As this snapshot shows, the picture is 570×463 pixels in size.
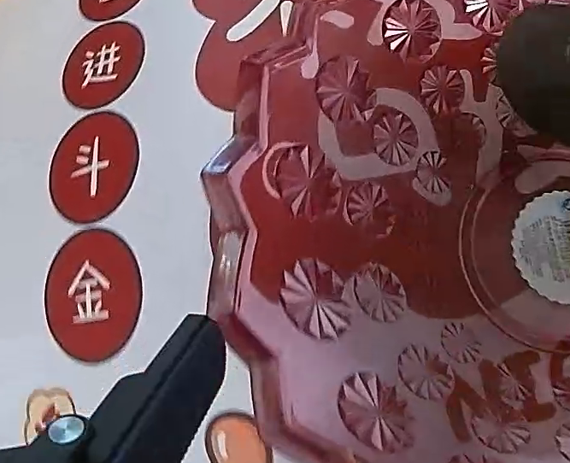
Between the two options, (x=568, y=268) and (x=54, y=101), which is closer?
(x=568, y=268)

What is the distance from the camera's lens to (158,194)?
0.822 ft

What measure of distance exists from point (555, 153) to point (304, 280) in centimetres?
13.9

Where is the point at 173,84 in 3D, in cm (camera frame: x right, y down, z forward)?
(-6.2, -7.7, 27.3)

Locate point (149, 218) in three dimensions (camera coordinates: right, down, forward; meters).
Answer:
(-0.066, -0.005, 0.247)

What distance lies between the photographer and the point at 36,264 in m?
0.249

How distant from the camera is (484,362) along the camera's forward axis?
0.649 ft

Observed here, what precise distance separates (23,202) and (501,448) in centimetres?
26.0

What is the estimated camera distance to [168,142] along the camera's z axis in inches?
10.24

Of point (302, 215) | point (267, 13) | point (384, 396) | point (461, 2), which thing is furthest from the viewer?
point (267, 13)

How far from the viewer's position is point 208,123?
26.0cm

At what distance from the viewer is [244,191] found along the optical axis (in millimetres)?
169

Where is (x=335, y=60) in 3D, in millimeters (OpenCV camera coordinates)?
(18, -67, 197)

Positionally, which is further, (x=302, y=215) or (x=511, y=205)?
(x=511, y=205)

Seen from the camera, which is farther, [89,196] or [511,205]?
[89,196]

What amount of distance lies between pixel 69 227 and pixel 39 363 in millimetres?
69

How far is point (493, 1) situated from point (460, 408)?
17.9 centimetres

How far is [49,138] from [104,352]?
12.5 centimetres

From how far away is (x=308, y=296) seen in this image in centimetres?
17.3

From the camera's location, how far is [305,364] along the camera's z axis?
15.6cm

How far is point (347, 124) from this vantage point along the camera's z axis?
0.204 metres

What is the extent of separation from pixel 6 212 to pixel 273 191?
174 mm

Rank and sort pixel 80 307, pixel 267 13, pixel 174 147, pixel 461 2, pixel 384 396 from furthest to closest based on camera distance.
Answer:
pixel 267 13 → pixel 174 147 → pixel 80 307 → pixel 461 2 → pixel 384 396
